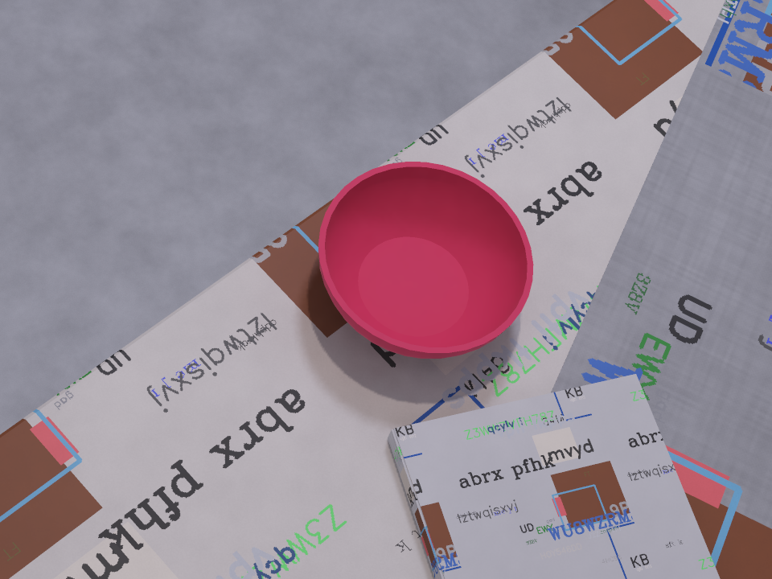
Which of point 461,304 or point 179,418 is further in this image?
point 461,304

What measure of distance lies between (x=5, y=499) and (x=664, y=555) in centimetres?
29.8

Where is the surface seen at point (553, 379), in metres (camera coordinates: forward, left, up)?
(0.824, -0.081, -0.044)

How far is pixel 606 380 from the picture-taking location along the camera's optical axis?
0.815 meters

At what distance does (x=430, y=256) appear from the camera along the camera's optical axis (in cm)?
83.9

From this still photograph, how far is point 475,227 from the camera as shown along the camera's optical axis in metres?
0.837

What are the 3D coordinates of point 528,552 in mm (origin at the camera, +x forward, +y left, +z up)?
(766, -64, -119)

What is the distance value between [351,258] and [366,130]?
113.3cm

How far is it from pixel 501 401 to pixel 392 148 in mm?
1150

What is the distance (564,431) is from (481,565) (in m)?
0.081

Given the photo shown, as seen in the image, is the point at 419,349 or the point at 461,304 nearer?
the point at 419,349

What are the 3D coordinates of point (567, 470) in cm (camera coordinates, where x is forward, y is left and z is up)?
(78.9, -8.4, -8.4)

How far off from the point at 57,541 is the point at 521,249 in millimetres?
257

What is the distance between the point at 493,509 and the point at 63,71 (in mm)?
1255

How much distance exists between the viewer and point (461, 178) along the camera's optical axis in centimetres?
82.7

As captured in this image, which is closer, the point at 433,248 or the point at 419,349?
the point at 419,349

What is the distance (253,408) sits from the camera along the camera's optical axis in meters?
0.786

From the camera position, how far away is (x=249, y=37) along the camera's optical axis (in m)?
1.977

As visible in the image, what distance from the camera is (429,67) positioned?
200.6cm

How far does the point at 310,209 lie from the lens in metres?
1.882

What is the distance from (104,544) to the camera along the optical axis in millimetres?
742
